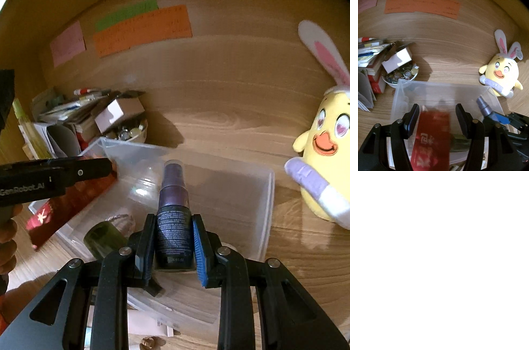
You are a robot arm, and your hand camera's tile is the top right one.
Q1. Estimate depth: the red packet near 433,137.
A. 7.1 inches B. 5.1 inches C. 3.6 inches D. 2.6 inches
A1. C.

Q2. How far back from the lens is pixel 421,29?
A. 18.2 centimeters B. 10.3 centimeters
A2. A.

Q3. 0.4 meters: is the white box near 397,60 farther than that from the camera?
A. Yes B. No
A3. B.

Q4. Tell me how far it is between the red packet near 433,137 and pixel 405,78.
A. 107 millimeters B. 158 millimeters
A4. B.

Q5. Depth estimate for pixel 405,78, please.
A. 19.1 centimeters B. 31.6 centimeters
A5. A.

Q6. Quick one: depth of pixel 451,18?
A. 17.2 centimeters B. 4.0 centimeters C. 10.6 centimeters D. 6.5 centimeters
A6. A.

